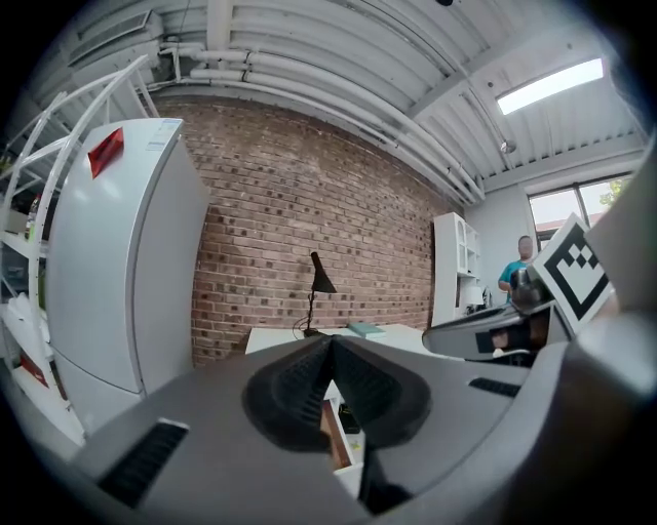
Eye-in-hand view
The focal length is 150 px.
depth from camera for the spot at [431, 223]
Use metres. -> The spot at [431, 223] sits about 1.706 metres away.
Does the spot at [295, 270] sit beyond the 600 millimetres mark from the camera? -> yes
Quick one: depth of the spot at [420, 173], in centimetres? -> I'd estimate 174.9 centimetres.
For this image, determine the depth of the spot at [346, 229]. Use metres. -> The spot at [346, 229] sits about 1.171 metres away.
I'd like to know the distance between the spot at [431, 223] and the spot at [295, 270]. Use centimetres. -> I get 173.7 centimetres.
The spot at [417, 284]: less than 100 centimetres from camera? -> no
